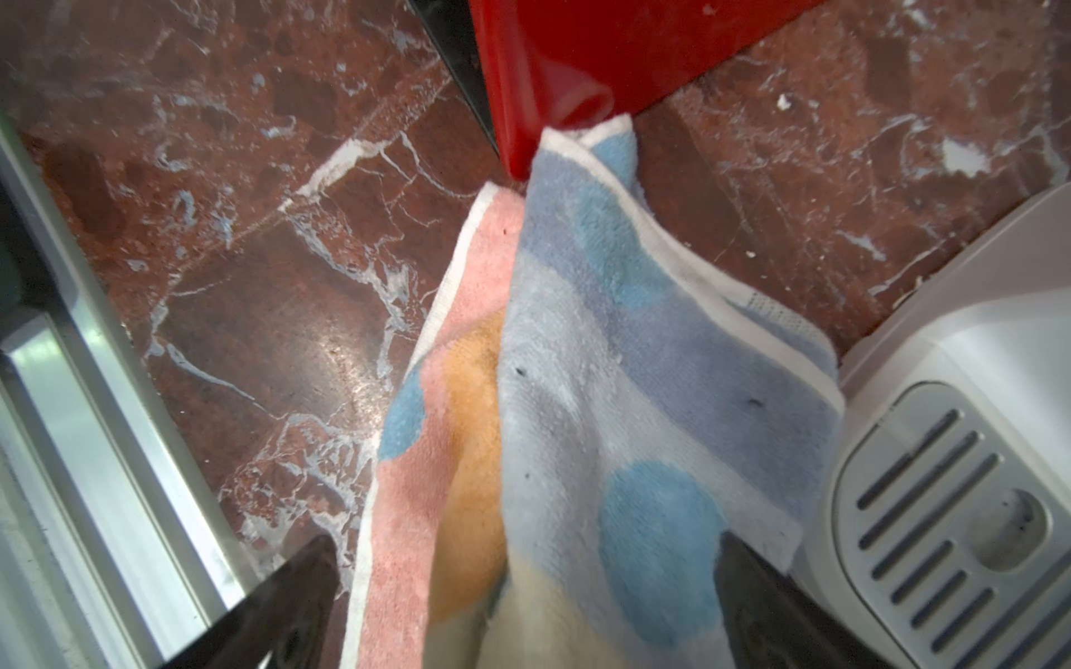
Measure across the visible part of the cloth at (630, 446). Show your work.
Actual size ≈ 14.0 cm
Edge pixels: (413, 359), (806, 517)
Apparent size = sqrt((806 - 413)^2 + (517 - 359)^2) = 424 px
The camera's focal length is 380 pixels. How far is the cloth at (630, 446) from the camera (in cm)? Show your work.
Depth = focal length * actual size / apparent size = 380 * 14.0 / 424 = 12.5 cm
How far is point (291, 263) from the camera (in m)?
0.164
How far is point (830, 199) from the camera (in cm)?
16.1
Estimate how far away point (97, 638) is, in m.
0.151
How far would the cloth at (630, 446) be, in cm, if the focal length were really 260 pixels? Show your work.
Depth = focal length * actual size / apparent size = 260 * 14.0 / 424 = 8.6 cm
